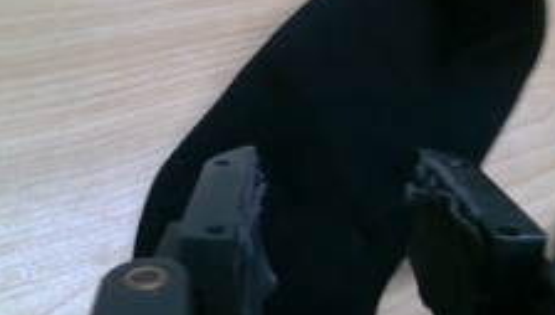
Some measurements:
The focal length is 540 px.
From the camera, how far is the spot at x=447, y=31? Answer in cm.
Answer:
~19.5 cm.
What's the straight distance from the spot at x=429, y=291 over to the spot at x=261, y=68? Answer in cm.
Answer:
~9.6 cm.
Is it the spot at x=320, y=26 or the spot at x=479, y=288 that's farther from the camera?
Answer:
The spot at x=320, y=26.
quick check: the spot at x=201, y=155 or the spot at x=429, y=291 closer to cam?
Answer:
The spot at x=429, y=291.
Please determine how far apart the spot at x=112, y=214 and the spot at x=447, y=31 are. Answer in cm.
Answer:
~13.1 cm.
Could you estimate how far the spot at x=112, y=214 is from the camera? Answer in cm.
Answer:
~14.9 cm.
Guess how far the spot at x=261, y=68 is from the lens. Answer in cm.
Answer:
~17.1 cm.
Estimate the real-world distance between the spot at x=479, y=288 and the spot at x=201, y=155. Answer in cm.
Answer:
~9.8 cm.
